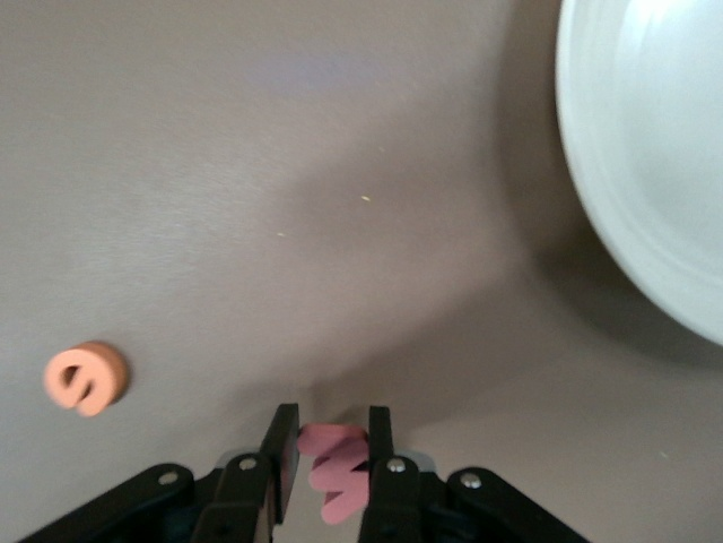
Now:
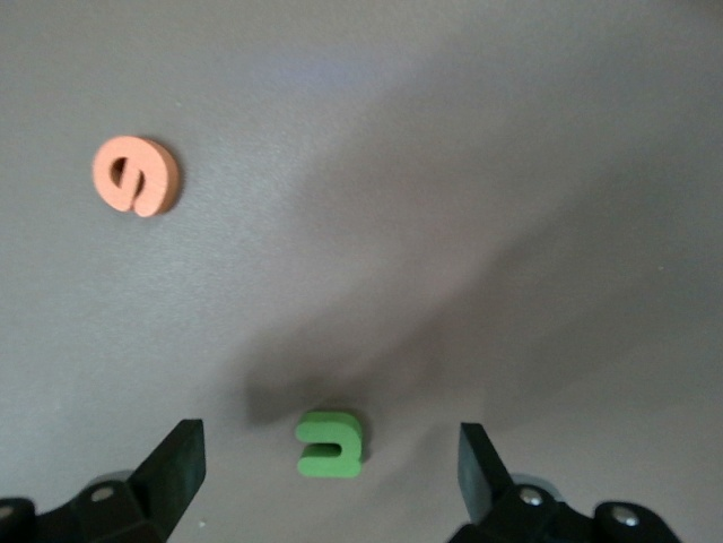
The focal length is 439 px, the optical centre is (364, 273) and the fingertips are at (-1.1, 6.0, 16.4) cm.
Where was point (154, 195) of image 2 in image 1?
[102, 393]
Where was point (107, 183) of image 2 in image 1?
[55, 385]
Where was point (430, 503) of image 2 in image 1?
out of view
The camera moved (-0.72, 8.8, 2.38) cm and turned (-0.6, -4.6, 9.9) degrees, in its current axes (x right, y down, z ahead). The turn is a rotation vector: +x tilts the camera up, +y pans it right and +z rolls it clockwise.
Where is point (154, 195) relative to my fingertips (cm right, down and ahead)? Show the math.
Same point in image 1: (102, 393)
Lens distortion: small
Without the rotation = (102, 393) rotated by (0.6, 4.6, -9.9) degrees = (171, 422)
Disparity in y = 422 − 195 = 227 px
Pixels from centre = 422 − 273 = 149 px
Depth = (focal length × move down − pixels from centre × move ahead) ÷ disparity = (439 × 8.8 − 149 × 2.38) ÷ 227 = (3863.2 − 354.62) ÷ 227 = 3508.58 ÷ 227 = 15.5 cm
Right of the camera = (x − centre x) × depth ÷ focal length = (154 − 364) × 15.5 ÷ 439 = -7.4 cm
Down from the camera = (y − centre y) × depth ÷ focal length = (195 − 273) × 15.5 ÷ 439 = -2.8 cm
Offset = (right, down, depth) − fingertips = (-7.4, -2.8, 15.5) − (-1.1, 6.0, 16.4) = (-6.3, -8.8, -0.9) cm
Would closing now pinch that exact spot? no
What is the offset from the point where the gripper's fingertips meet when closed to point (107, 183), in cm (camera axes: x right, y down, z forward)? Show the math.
Same point in image 1: (55, 385)
Lens distortion: small
Without the rotation = (55, 385) rotated by (0.6, 4.6, -9.9) degrees = (127, 421)
Disparity in y = 421 − 183 = 238 px
Pixels from centre = 421 − 273 = 148 px
Depth = (focal length × move down − pixels from centre × move ahead) ÷ disparity = (439 × 8.8 − 148 × 2.38) ÷ 238 = (3863.2 − 352.24) ÷ 238 = 3510.96 ÷ 238 = 14.8 cm
Right of the camera = (x − centre x) × depth ÷ focal length = (107 − 364) × 14.8 ÷ 439 = -8.7 cm
Down from the camera = (y − centre y) × depth ÷ focal length = (183 − 273) × 14.8 ÷ 439 = -3.0 cm
Offset = (right, down, depth) − fingertips = (-8.7, -3.0, 14.8) − (-1.1, 6.0, 16.4) = (-7.6, -9.0, -1.6) cm
Would closing now pinch that exact spot? no
